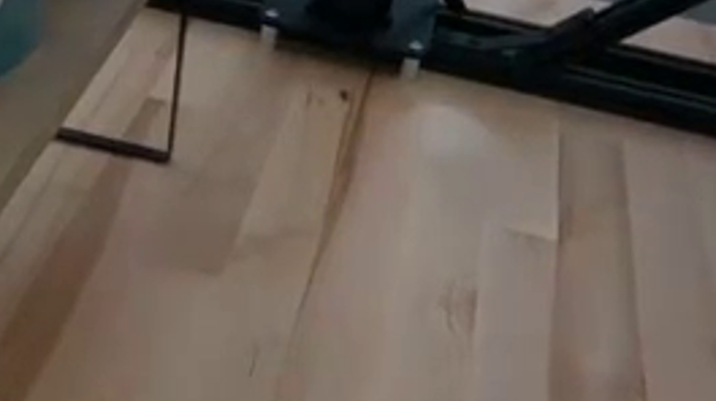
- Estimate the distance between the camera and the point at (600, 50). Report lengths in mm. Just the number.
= 706
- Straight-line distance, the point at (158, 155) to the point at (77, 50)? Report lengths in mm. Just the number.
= 196
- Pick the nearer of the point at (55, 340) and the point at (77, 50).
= point at (77, 50)
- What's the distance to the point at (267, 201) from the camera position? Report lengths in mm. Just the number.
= 537
